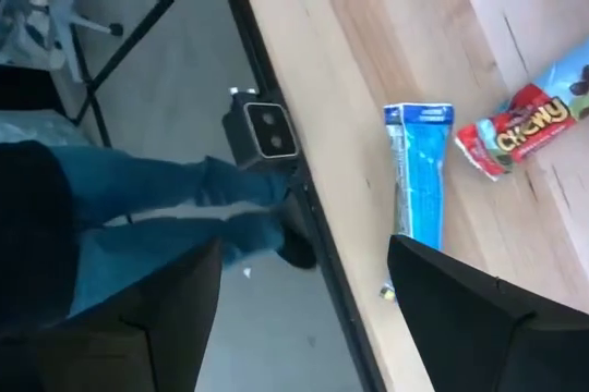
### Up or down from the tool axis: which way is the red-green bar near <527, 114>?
up

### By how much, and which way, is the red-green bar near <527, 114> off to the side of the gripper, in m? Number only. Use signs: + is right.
0.115

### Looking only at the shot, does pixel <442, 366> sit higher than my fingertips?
no

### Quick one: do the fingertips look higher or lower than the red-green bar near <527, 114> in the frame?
lower

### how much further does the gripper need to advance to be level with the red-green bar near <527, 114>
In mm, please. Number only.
85

